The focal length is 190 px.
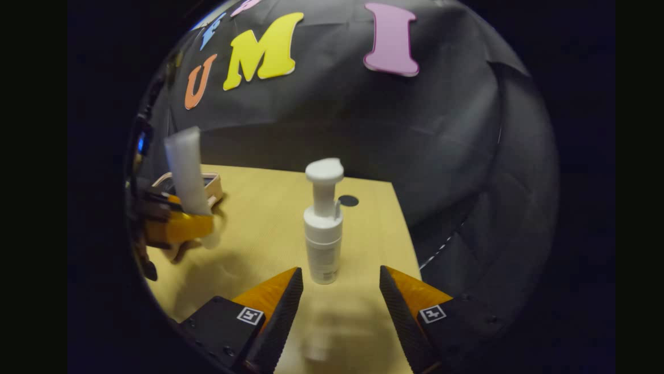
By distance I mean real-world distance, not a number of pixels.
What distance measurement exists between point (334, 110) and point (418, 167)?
37.0cm

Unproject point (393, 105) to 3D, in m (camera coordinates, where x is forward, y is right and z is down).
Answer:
(0.529, 0.193, -0.302)

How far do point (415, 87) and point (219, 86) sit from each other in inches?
29.41

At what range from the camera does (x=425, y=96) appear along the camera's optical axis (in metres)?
0.494

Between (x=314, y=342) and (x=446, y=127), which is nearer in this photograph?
(x=314, y=342)

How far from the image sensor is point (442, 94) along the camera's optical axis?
0.477m

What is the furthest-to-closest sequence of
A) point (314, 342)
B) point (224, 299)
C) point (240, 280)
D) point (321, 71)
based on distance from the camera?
point (321, 71) → point (240, 280) → point (314, 342) → point (224, 299)

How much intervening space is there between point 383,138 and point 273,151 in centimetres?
40.5

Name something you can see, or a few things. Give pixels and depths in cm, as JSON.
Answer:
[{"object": "bench", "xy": [261, 239], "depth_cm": 38.4}, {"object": "pump bottle", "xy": [323, 226], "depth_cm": 20.0}]

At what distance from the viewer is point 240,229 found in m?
0.406

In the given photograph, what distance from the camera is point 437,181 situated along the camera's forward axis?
642 millimetres

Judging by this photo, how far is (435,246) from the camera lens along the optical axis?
0.790m

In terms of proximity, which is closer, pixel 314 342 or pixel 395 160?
pixel 314 342

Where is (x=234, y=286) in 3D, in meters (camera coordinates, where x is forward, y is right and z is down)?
(0.260, -0.182, 0.198)

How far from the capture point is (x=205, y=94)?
565 millimetres

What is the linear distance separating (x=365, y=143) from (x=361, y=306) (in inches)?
21.06

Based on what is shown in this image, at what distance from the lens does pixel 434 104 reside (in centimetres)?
50.4

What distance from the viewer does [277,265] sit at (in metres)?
0.324
